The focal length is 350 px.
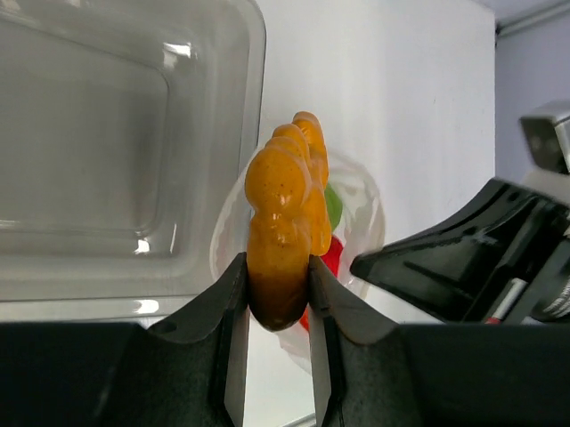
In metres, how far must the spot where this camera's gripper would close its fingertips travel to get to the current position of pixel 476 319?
0.144

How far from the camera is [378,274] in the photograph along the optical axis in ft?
0.773

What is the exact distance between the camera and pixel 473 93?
0.697 meters

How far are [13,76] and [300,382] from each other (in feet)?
1.556

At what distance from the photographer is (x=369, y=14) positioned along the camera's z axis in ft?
1.738

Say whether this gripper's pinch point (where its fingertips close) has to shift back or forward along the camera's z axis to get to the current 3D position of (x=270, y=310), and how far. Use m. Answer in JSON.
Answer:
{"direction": "back", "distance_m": 0.024}

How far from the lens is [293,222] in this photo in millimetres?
128

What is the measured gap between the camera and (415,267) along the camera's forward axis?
0.231m

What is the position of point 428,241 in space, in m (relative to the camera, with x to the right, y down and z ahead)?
(0.093, 0.016, 0.227)

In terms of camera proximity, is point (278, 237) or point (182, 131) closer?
point (278, 237)

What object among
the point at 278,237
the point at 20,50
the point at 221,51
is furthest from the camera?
the point at 221,51

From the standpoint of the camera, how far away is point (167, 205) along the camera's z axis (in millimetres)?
375

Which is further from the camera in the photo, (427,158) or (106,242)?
(427,158)

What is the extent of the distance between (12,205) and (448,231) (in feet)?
1.169

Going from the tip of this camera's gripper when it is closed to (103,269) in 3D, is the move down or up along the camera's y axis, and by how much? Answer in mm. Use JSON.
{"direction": "down", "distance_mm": 34}

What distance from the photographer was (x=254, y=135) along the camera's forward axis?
1.147ft

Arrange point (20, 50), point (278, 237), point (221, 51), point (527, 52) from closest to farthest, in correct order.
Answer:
point (278, 237)
point (20, 50)
point (221, 51)
point (527, 52)

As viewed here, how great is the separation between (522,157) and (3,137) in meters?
0.915

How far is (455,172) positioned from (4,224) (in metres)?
0.691

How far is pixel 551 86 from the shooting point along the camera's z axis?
725 millimetres

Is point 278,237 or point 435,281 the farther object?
point 435,281

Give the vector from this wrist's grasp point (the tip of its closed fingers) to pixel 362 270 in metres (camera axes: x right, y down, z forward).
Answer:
(0.054, 0.018, 0.088)

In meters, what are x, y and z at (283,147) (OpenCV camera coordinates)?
(-0.001, -0.028, 0.139)

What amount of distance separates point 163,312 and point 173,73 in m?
0.249

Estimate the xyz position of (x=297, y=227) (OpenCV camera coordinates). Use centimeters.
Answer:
(0.4, 0.4, 12.9)

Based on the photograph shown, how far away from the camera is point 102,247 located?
0.342m

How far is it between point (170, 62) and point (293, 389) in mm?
437
